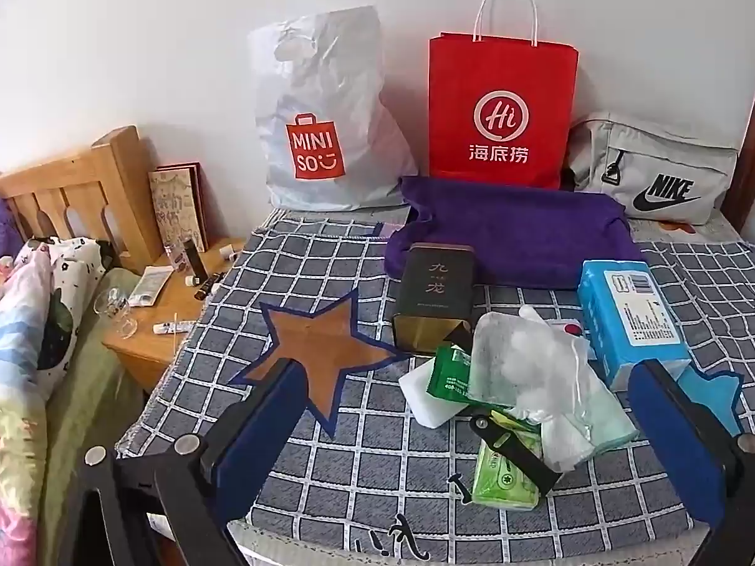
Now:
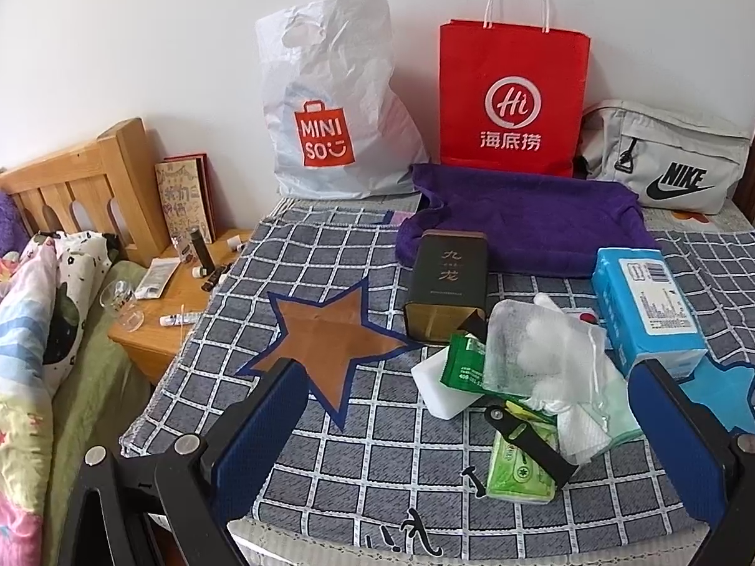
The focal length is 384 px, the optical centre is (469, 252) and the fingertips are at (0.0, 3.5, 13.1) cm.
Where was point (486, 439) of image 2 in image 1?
[471, 448]
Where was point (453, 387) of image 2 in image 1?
[439, 397]
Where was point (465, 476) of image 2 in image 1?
[451, 483]
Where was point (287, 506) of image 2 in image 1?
[278, 511]
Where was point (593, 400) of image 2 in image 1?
[575, 410]
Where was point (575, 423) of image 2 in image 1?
[558, 432]
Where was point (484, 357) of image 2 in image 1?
[469, 368]
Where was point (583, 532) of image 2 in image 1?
[567, 537]
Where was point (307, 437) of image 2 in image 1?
[298, 444]
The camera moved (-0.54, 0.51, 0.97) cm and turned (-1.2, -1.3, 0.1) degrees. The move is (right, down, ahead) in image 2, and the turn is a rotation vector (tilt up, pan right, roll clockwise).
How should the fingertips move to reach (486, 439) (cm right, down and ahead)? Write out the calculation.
In image 1: (471, 448)
Lens distortion: too large to triangulate
Estimated depth: about 31.5 cm
Right of the camera: about 1.5 cm
Down from the camera: about 16.8 cm
From the fingertips = (right, down, depth) - fingertips = (1.5, 16.8, 31.5) - (0.0, 3.5, 13.1) = (1.5, 13.3, 18.4) cm
Would closing now pinch that exact spot? no
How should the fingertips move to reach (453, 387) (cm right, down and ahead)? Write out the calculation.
In image 1: (439, 397)
Lens distortion: small
With the camera's turn undone = (439, 397) rotated by (1.2, 1.3, -0.1) degrees = (448, 388)
Disparity in x = 448 - 453 = -5 px, too small to triangulate
Estimated depth: about 29.6 cm
Right of the camera: about -1.3 cm
Down from the camera: about 10.8 cm
From the fingertips = (right, down, depth) - fingertips = (-1.3, 10.8, 29.6) - (0.0, 3.5, 13.1) = (-1.3, 7.3, 16.5) cm
Would closing now pinch that exact spot? no
